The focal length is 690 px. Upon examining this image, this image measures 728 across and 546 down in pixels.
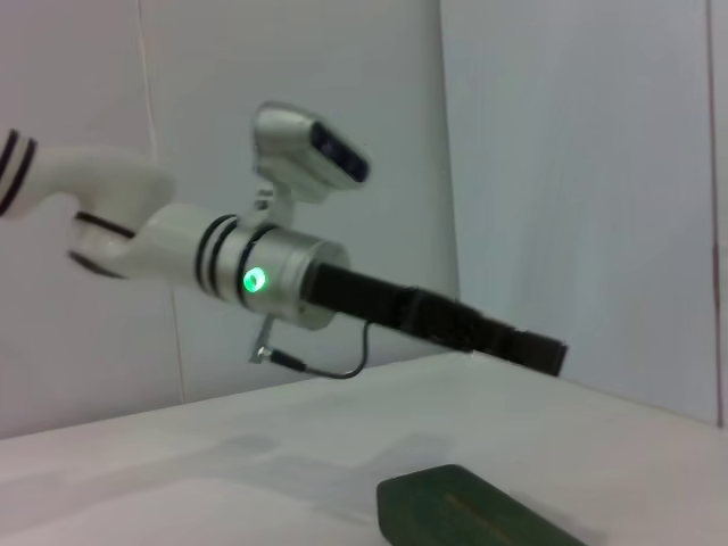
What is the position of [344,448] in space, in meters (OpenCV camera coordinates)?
(-0.024, 0.154, 0.609)

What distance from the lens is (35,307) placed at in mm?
725

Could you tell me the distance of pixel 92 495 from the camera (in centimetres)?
54.6

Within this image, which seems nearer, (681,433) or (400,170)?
(681,433)

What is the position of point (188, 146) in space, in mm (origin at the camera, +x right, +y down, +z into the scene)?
(-208, -146, 785)

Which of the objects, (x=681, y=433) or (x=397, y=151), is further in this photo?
(x=397, y=151)

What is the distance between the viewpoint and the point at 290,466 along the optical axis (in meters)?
0.57

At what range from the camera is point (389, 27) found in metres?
0.88

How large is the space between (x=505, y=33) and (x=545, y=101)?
10.3cm

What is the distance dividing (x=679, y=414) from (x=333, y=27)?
0.58 m

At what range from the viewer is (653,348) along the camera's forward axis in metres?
0.63

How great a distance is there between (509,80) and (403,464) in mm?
439

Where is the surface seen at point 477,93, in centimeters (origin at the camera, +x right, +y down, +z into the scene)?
(12.6, -21.6, 82.6)

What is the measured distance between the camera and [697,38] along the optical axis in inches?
21.16

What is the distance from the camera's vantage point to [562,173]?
0.70 meters

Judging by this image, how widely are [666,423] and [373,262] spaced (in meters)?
0.42

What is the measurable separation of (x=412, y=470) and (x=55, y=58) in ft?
1.79

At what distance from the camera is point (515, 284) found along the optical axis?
80.6 centimetres

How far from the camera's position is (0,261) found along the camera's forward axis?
0.71m

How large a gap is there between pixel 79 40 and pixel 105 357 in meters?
0.34

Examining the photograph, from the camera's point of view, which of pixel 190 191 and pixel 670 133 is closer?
pixel 670 133
